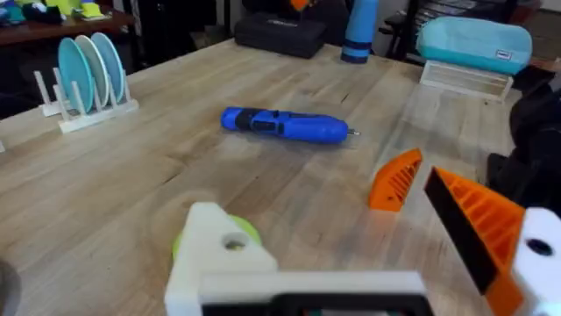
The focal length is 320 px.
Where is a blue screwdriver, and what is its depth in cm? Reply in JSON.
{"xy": [285, 125], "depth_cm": 50.0}
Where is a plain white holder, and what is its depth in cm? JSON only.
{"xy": [98, 117], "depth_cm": 52.1}
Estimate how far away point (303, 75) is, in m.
0.76
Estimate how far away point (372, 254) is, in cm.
35.3
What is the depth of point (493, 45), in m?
0.69
